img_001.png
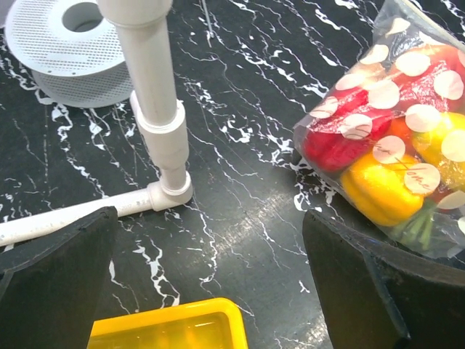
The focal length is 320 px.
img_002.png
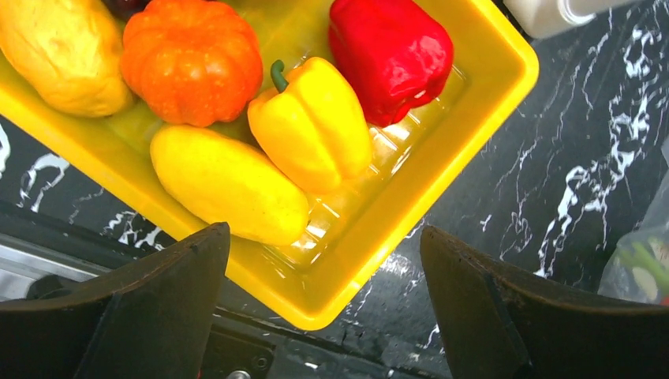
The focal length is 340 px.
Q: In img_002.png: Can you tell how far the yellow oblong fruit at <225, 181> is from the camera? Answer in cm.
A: 21
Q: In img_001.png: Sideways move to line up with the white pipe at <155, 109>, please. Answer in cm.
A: left by 3
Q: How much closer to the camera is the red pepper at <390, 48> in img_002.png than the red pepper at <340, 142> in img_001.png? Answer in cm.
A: 11
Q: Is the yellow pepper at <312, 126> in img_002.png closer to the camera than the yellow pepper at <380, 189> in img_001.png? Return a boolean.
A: True
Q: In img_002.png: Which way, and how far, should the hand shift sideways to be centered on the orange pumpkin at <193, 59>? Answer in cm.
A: left by 7
